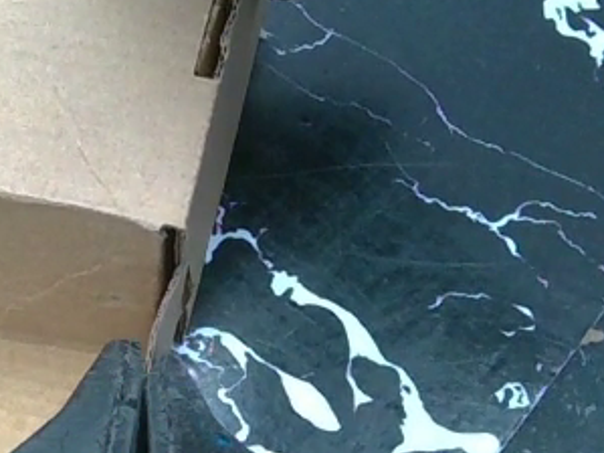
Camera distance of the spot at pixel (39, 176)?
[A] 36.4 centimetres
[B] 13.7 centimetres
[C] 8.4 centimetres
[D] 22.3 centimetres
B
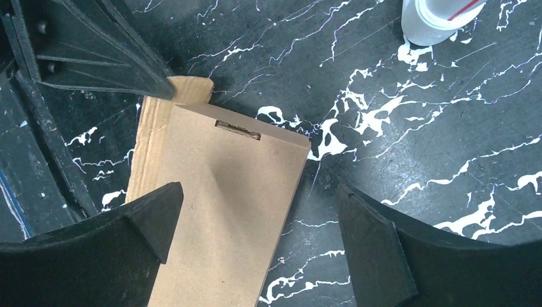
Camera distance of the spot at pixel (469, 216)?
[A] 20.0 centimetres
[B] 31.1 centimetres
A
